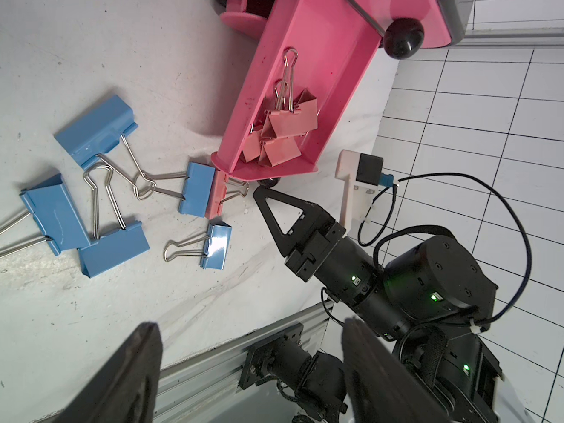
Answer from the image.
Question: When the gripper slides sideways to push the boxy blue clip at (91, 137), which side of the gripper trails, left or right, from the camera's view?
(1) right
(2) left
Answer: 1

Question: Moving a pointer rightward across the image, is the boxy blue clip reached after the black knob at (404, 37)?
(1) yes
(2) no
Answer: 2

Question: To hide the black knob, which half of the photo should you cover, the right or left?
(1) left
(2) right
Answer: 2

Question: Scanning this photo from top to bottom, which of the black knob or the boxy blue clip do you reach last?
(1) the boxy blue clip
(2) the black knob
Answer: 1

Question: If objects in the photo were listed from top to bottom, which of the boxy blue clip or the black knob would come later?
(1) the boxy blue clip
(2) the black knob
Answer: 1

